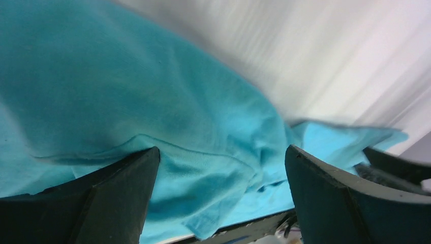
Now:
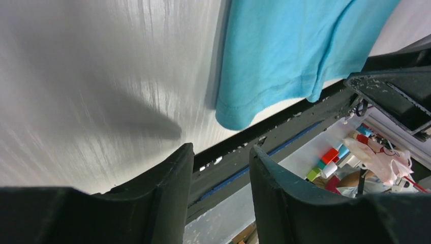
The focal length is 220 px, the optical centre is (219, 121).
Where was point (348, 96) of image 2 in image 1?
[275, 221]
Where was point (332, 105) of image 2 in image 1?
[260, 226]
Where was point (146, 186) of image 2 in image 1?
on the gripper
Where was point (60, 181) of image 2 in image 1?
out of view
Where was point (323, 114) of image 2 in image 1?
[249, 233]
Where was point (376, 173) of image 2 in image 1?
out of view
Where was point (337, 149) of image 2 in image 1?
out of view
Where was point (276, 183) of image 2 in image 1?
on the gripper
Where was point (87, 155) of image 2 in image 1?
out of view
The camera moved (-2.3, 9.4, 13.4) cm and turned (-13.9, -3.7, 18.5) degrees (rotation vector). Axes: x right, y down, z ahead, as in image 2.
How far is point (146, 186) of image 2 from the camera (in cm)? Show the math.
In image 1: it moves with the camera, so can't triangulate
Depth ≈ 7.8 cm
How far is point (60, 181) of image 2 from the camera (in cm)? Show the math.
In image 1: out of view, so can't triangulate
Depth ≈ 10.9 cm
